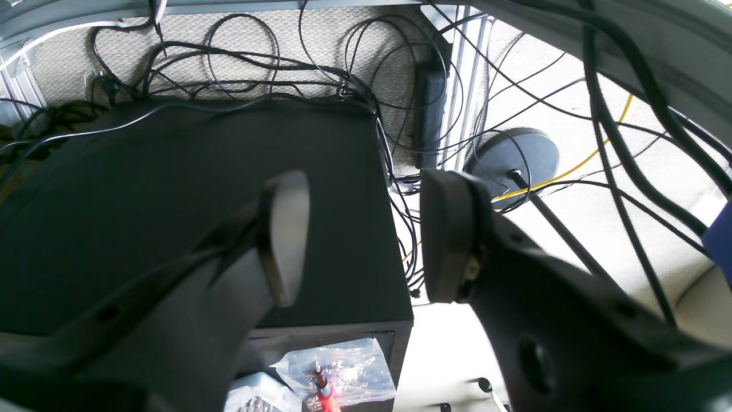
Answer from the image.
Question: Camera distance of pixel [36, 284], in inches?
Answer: 9.8 inches.

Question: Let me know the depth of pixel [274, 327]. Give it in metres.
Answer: 0.237 metres.

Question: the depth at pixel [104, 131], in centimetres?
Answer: 42.5 centimetres.

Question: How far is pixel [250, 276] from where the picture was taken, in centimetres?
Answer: 8.3 centimetres.

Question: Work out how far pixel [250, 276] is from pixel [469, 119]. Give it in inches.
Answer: 24.4 inches.

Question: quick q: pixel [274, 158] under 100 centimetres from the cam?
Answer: Yep.

